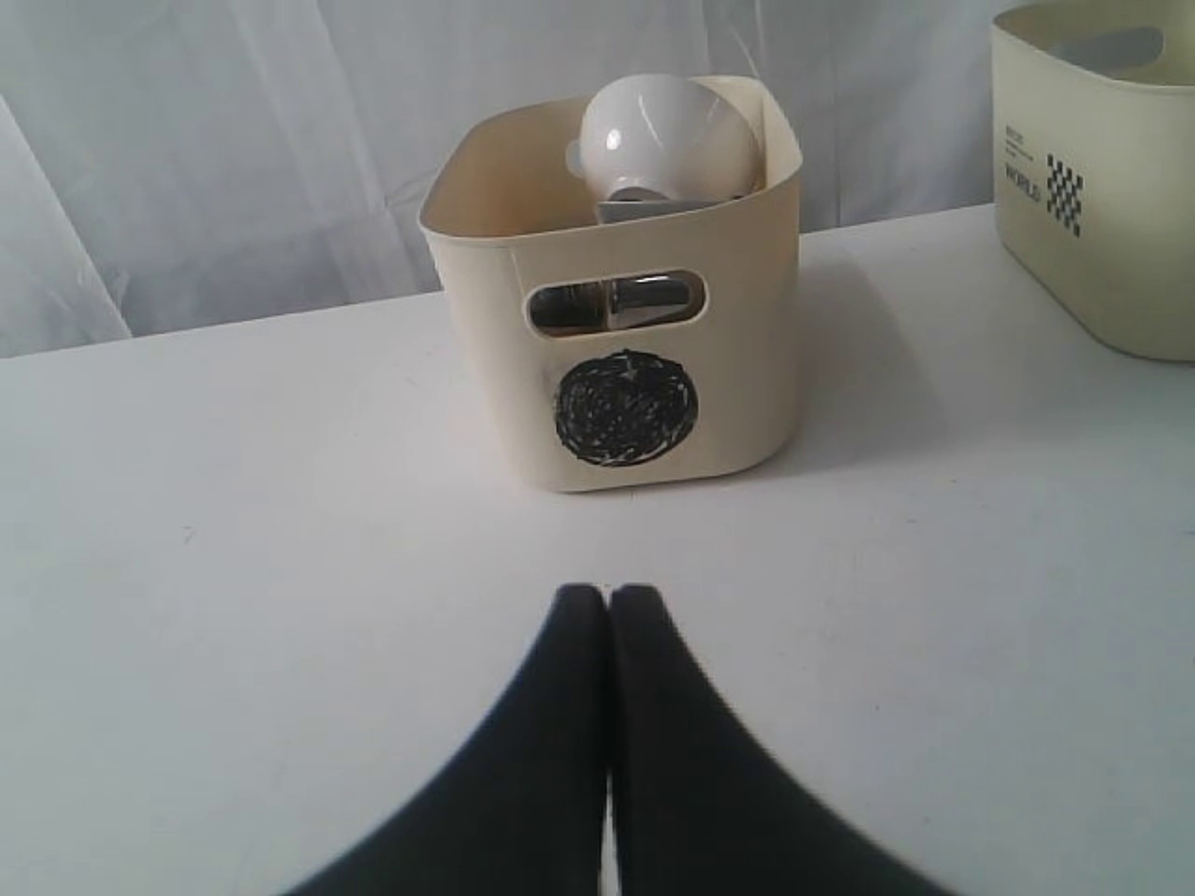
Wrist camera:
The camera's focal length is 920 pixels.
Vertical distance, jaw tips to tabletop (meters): 0.176
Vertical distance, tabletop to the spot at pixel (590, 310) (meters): 0.097
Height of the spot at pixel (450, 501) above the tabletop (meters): 0.000
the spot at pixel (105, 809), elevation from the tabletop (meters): 0.000
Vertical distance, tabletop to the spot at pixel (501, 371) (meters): 0.078
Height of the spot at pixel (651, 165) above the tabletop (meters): 0.123
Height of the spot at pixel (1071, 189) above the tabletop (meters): 0.082
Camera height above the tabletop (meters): 0.262
